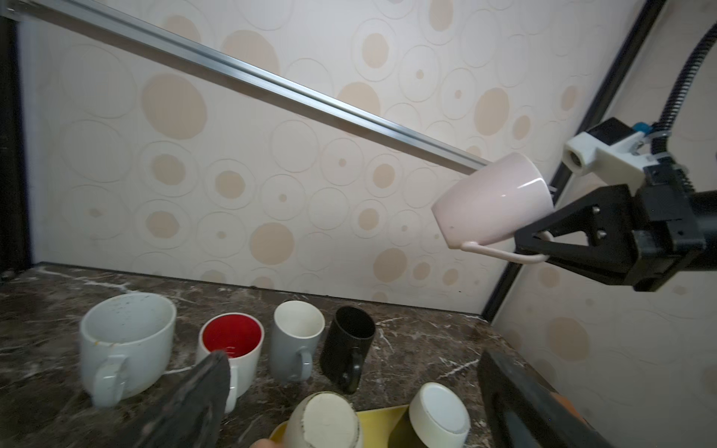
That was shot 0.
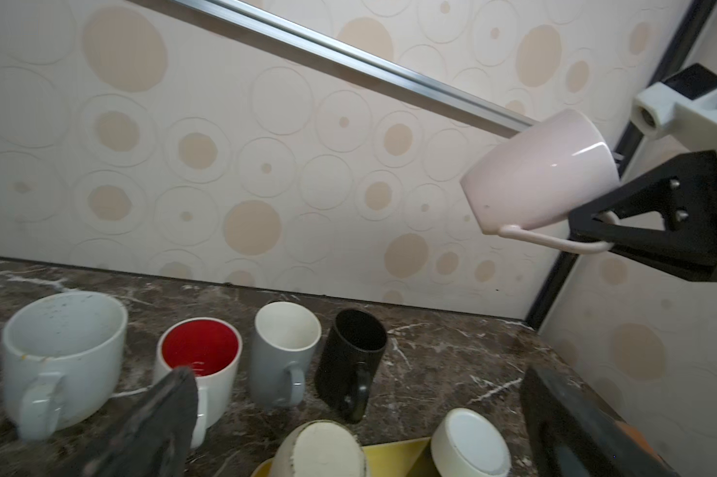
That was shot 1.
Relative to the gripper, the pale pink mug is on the right.
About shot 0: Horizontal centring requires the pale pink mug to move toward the left.
